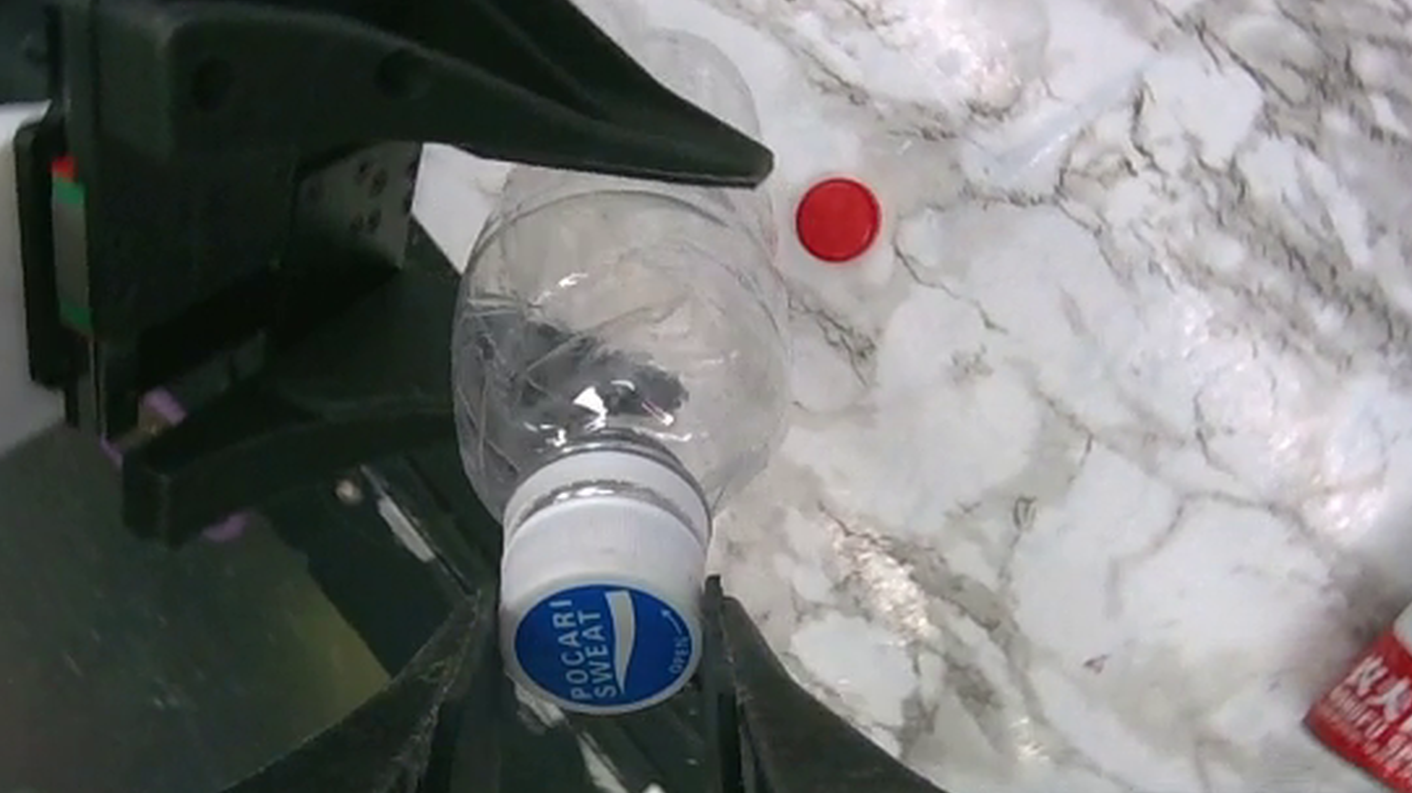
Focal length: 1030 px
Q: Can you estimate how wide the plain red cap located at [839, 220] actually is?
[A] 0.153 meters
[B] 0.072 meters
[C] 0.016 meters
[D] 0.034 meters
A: [D] 0.034 meters
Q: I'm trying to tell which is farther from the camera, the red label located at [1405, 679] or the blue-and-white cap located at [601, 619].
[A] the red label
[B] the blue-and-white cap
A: [A] the red label
